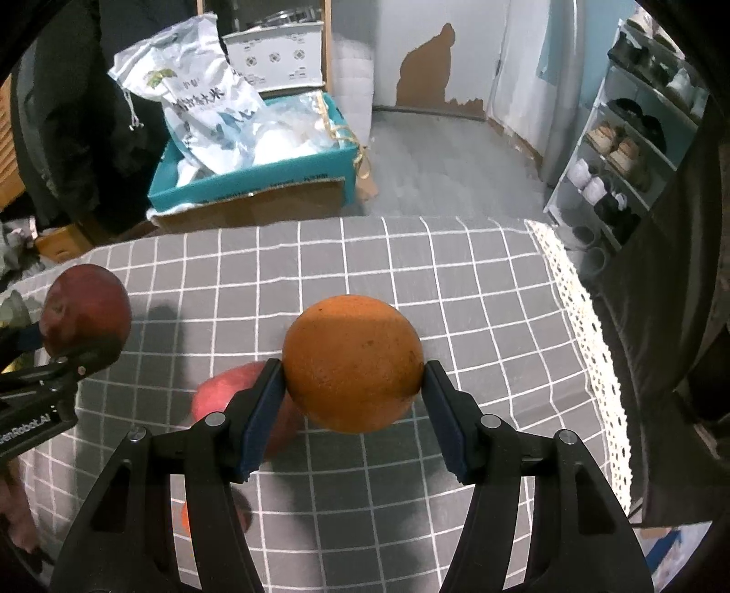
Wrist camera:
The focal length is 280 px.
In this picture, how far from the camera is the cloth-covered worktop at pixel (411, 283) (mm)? 246 mm
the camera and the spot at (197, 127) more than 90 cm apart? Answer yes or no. no
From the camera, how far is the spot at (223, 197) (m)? 0.390 m
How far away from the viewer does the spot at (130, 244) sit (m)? 0.246 m
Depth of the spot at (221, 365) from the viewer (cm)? 21.1 cm
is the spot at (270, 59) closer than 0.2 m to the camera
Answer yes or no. no
